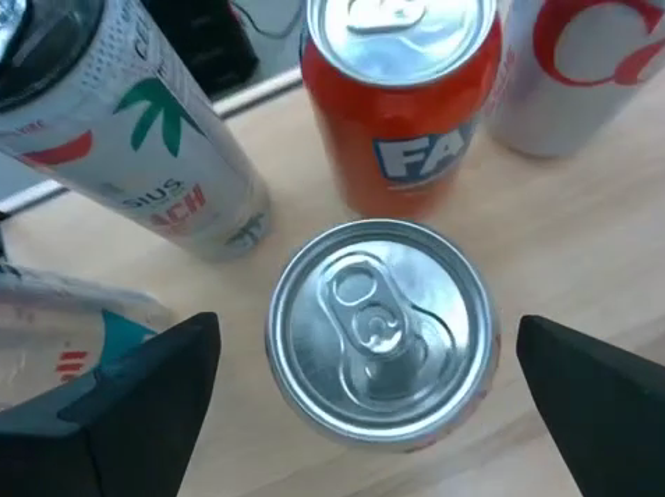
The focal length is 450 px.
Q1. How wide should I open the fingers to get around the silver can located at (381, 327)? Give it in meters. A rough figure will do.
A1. Close to 0.05 meters.

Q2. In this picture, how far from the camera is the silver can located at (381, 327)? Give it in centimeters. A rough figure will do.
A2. Depth: 11 centimeters.

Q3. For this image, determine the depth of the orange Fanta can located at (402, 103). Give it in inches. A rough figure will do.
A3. Maybe 5 inches.

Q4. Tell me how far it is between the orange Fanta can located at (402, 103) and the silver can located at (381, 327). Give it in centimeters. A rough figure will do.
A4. I'd say 6 centimeters.

